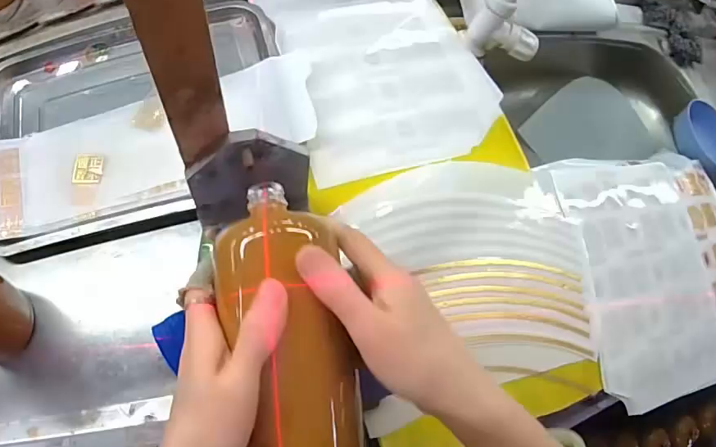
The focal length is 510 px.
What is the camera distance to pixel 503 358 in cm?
43.6

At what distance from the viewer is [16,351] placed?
0.384 meters

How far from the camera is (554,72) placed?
0.916m

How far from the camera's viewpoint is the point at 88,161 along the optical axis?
46.1 cm

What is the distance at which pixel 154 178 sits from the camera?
1.543ft

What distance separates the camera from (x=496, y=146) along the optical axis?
1.728ft

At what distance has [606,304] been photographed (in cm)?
47.6

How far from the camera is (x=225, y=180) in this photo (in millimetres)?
404

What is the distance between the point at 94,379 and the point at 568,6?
0.698 metres

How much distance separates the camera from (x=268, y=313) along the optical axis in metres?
0.271

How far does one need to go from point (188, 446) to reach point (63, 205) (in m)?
0.311

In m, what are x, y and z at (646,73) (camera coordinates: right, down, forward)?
(0.609, -0.326, 0.893)

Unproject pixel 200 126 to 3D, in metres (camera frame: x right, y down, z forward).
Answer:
(-0.106, -0.069, 0.333)

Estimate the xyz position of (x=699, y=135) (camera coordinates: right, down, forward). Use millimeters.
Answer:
(495, -144, 595)
